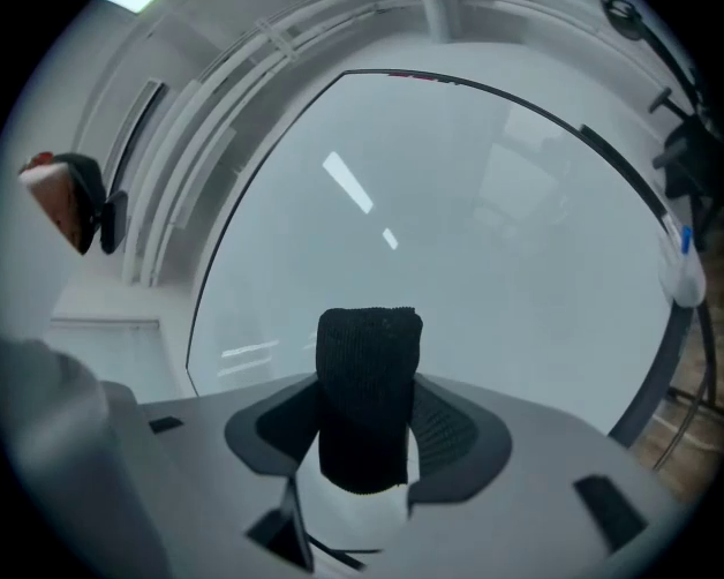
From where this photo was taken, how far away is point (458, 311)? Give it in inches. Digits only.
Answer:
8.6
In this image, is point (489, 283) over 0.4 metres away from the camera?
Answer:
no
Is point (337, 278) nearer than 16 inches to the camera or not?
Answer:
yes
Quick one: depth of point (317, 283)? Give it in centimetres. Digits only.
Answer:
28.7
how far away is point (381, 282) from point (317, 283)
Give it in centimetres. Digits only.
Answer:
10.7
